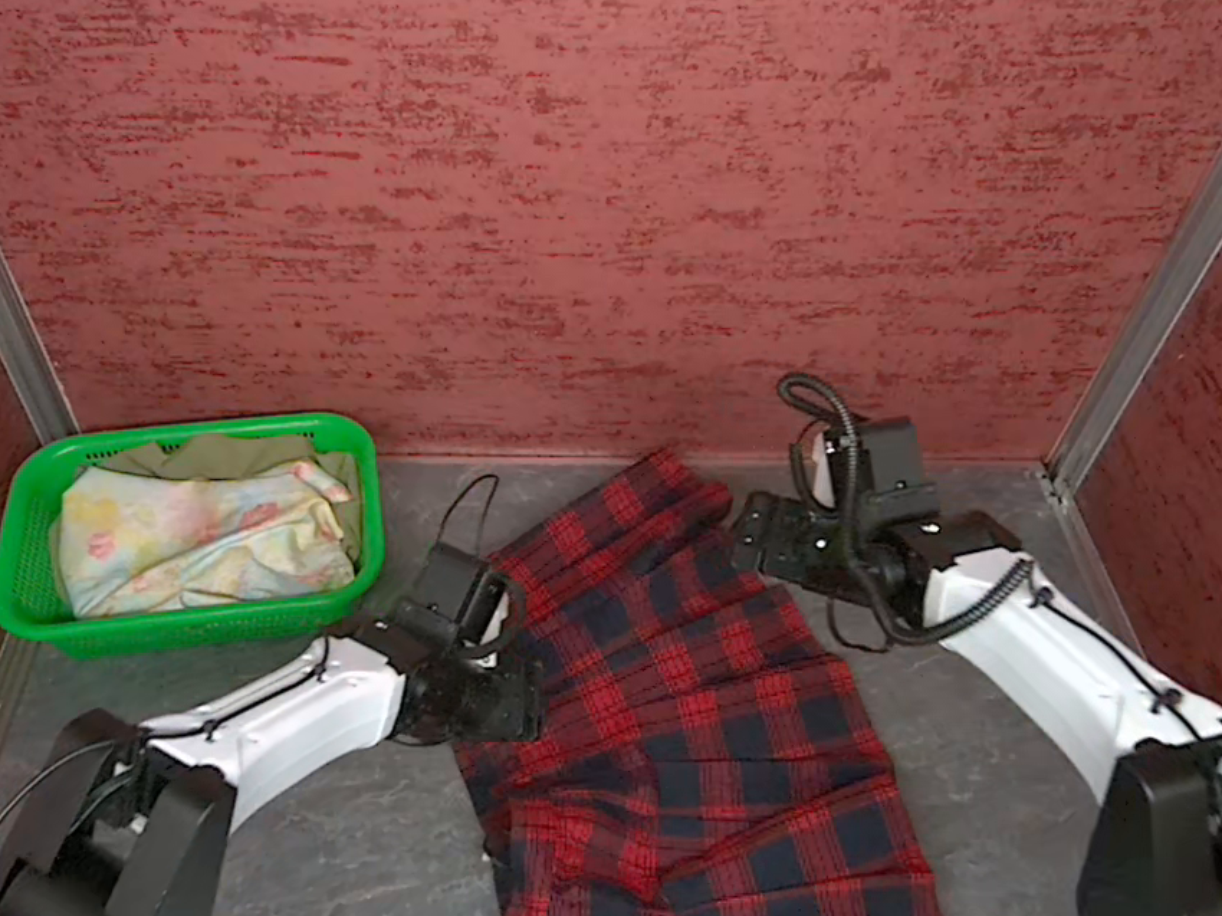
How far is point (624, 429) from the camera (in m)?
1.244
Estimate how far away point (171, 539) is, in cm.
108.6
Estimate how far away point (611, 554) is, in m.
1.078
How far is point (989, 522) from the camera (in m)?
0.674
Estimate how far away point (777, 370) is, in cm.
117.3
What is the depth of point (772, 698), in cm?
101.0
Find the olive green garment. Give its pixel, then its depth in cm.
(200, 458), 113.2 cm
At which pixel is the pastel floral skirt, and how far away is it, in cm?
(246, 529), 106.8 cm
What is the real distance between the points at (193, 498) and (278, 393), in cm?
16.9
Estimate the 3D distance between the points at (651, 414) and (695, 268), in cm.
20.1
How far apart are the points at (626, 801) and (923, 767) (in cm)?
29.9
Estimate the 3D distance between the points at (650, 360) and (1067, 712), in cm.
69.2
